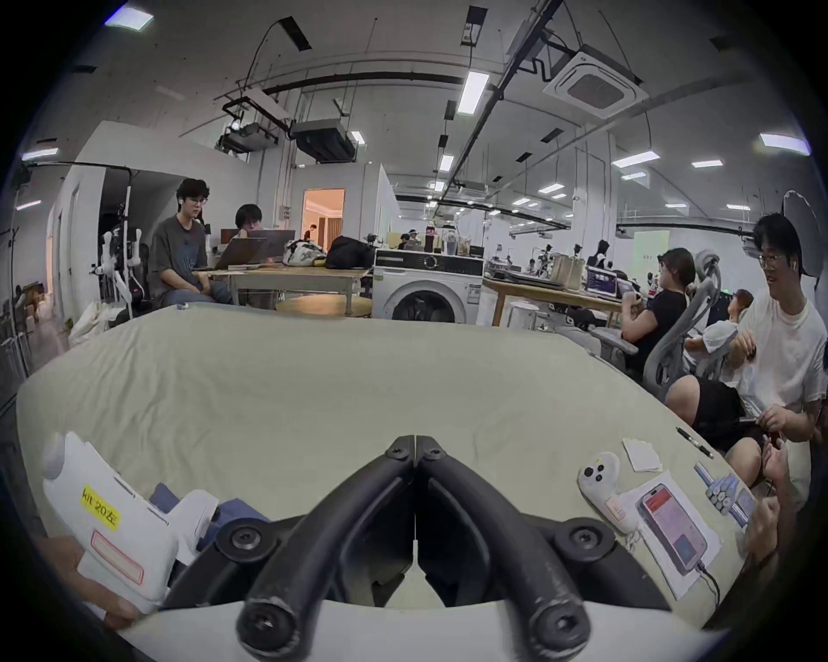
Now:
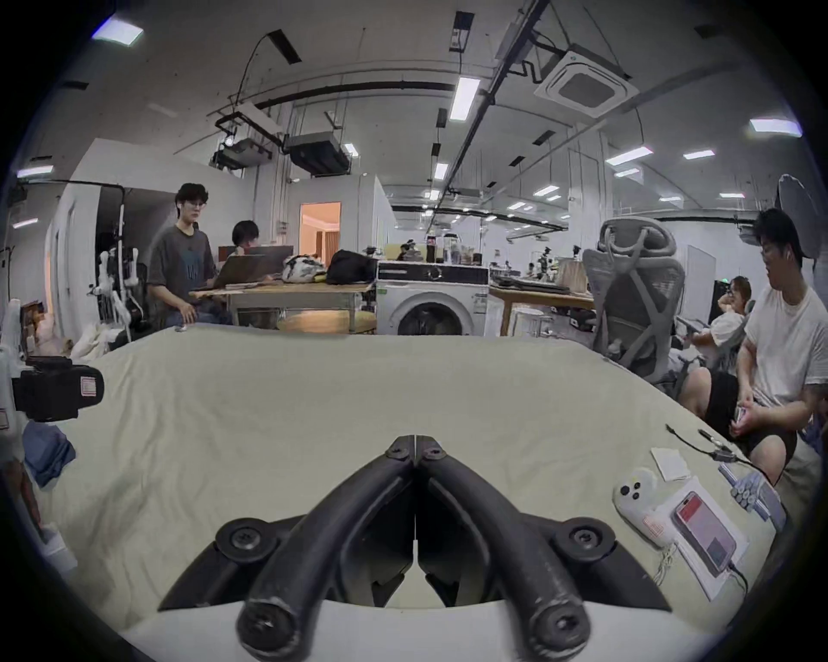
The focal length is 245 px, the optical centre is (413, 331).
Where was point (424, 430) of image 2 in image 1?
[405, 402]
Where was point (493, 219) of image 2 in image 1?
[497, 213]
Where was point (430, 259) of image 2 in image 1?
[428, 248]
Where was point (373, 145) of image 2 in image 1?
[380, 134]
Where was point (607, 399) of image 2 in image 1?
[587, 390]
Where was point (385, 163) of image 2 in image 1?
[391, 153]
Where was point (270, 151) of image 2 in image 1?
[276, 136]
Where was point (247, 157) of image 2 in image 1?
[253, 141]
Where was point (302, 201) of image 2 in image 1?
[306, 187]
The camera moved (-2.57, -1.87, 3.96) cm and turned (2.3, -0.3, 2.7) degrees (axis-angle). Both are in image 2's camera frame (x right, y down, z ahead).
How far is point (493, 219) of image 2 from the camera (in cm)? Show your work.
In image 1: (497, 213)
Lens distortion: too large to triangulate
Estimated depth ≈ 730.3 cm
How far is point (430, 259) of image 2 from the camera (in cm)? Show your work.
In image 1: (428, 248)
Lens distortion: small
Without the rotation = (428, 248) rotated by (-2.3, 0.3, -2.7) degrees = (425, 258)
Parallax in x = 425 - 430 = -5 px, too small to triangulate
Estimated depth ≈ 158.1 cm
